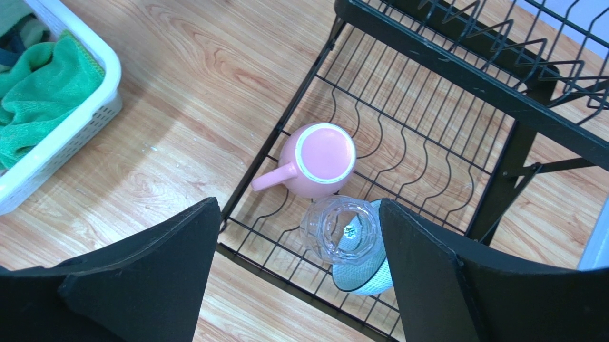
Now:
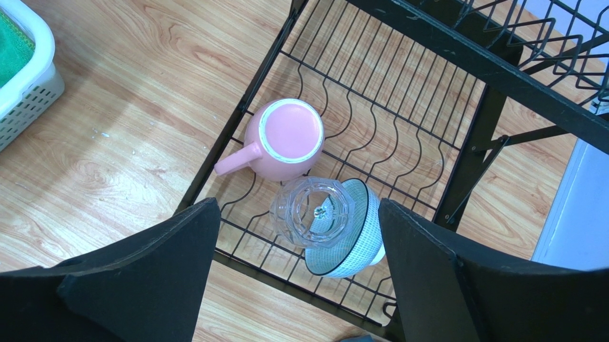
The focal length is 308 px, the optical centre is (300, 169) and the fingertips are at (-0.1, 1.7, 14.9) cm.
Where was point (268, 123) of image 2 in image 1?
[304, 145]
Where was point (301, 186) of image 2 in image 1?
[333, 206]
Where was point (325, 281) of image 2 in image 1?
[351, 298]
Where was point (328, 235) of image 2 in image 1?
[356, 253]
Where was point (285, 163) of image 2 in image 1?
[318, 183]
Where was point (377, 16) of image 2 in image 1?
[410, 56]
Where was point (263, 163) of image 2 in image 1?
[297, 182]
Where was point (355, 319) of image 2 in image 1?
[379, 338]
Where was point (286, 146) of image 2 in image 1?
[320, 167]
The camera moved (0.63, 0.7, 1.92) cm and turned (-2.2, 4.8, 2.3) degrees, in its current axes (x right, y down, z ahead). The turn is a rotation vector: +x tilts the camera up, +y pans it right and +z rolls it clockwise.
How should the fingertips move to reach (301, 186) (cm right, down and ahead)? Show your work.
In image 1: (333, 206)
Lens distortion: small
Corrected for the turn = (333, 206) rotated by (2.2, -4.8, -2.3) degrees = (308, 193)
Parallax in x = 308 − 301 = 7 px, too small to triangulate
Depth by eye ≈ 28.2 cm
Right of the camera = (x − centre x) × depth ÷ focal length = (301 − 300) × 28.2 ÷ 308 = 0.1 cm
Down from the camera = (y − centre y) × depth ÷ focal length = (186 − 169) × 28.2 ÷ 308 = 1.6 cm
Offset = (right, down, depth) − fingertips = (0.1, 1.6, 28.2) − (-0.1, 1.7, 14.9) = (0.2, -0.1, 13.3) cm
Between the fingers? no
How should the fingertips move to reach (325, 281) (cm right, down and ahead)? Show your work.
In image 1: (351, 298)
Lens distortion: small
Corrected for the turn = (351, 298) rotated by (2.2, -4.8, -2.3) degrees = (329, 281)
Parallax in x = 329 − 325 = 4 px, too small to triangulate
Depth by eye ≈ 37.8 cm
Right of the camera ≈ 3.1 cm
Down from the camera ≈ 13.9 cm
Offset = (right, down, depth) − fingertips = (3.1, 13.9, 37.8) − (-0.1, 1.7, 14.9) = (3.2, 12.2, 22.9) cm
Between the fingers? no
